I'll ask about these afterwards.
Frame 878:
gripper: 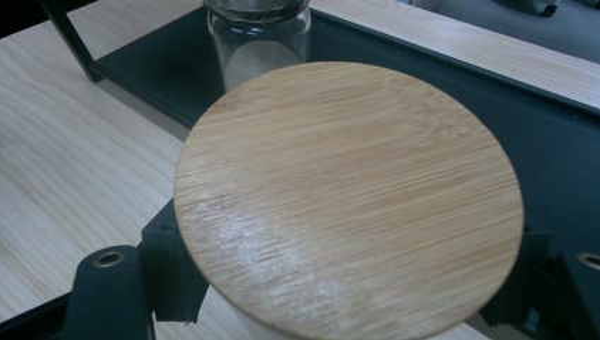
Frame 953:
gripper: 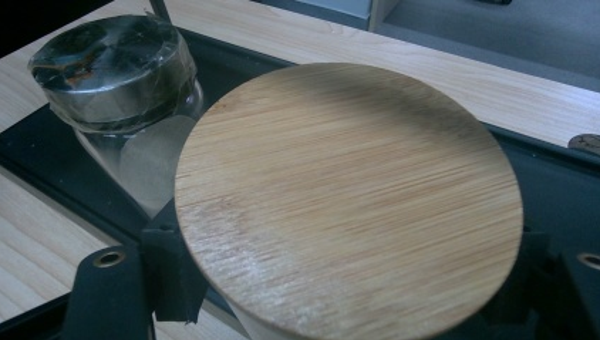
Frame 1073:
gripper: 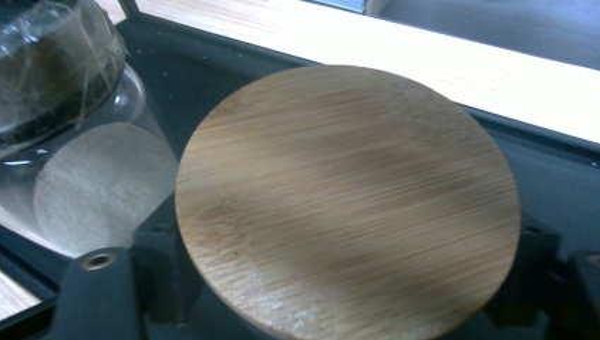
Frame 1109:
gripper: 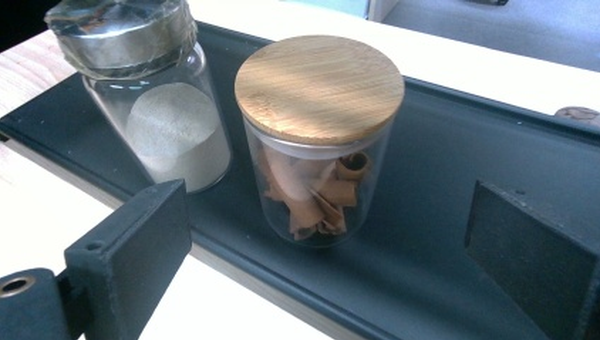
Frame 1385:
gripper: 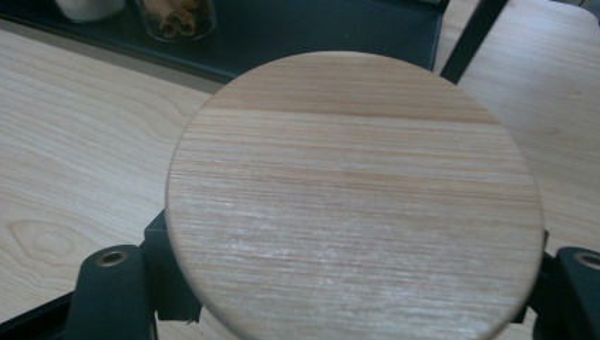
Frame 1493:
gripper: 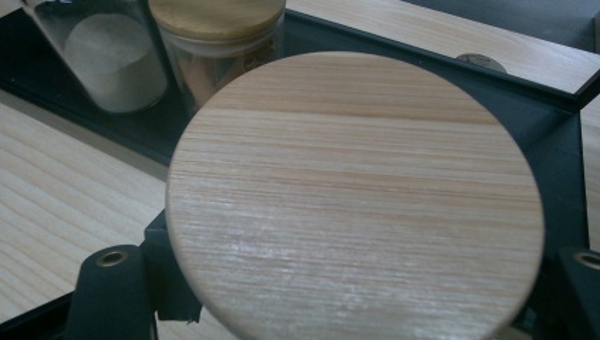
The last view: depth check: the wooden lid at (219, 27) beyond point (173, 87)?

nope

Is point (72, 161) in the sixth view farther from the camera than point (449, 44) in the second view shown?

nope

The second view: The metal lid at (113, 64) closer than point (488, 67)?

yep

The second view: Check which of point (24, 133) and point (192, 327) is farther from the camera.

point (24, 133)

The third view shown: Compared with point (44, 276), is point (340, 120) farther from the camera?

nope

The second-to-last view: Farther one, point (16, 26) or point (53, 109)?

point (16, 26)

